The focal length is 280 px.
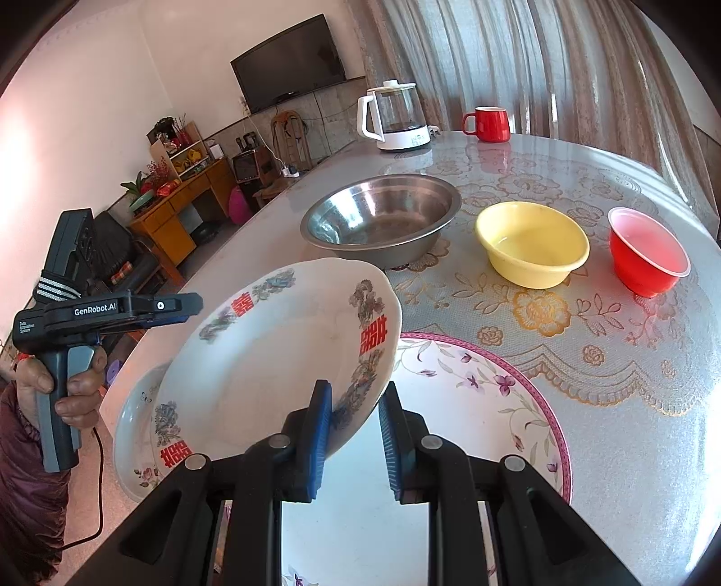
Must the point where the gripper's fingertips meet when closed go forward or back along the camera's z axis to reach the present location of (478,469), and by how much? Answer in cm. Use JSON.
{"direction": "back", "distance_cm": 6.2}

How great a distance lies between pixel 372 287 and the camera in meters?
0.170

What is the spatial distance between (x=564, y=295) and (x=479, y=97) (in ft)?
5.612

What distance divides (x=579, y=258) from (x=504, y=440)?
15.9 centimetres

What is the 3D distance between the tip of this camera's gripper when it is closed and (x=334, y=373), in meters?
0.035

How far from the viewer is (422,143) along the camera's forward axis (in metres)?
0.540

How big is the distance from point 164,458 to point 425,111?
6.606 feet

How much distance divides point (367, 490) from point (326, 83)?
2257 millimetres

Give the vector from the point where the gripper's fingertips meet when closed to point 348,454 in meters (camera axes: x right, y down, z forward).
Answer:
(-0.005, 0.054, 0.035)

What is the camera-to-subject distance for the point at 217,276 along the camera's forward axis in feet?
1.254

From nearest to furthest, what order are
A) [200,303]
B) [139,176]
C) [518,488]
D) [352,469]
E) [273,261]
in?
[518,488] → [352,469] → [200,303] → [273,261] → [139,176]

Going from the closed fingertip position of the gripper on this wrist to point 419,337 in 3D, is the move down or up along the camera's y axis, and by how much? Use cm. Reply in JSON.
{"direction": "up", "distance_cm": 2.1}

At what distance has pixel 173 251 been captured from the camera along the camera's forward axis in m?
2.185

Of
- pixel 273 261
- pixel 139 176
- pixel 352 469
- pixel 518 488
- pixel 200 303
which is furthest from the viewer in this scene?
pixel 139 176

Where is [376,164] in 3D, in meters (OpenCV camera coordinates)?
(0.048, -0.325, 0.534)

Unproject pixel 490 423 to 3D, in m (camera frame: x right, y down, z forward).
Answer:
(0.086, 0.069, 0.152)

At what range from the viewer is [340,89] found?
152.9cm

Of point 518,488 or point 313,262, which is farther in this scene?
point 313,262

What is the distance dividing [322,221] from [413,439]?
0.927 ft

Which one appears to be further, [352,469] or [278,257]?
[278,257]

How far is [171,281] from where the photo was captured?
2238 mm

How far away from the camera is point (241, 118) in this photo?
1.957 m

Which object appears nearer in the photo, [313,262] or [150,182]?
[313,262]

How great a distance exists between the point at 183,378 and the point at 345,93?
2.151m

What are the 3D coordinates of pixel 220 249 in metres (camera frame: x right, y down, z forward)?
(-0.243, -0.118, 0.450)

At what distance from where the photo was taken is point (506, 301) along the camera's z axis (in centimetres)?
21.8

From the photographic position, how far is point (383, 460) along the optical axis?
158mm
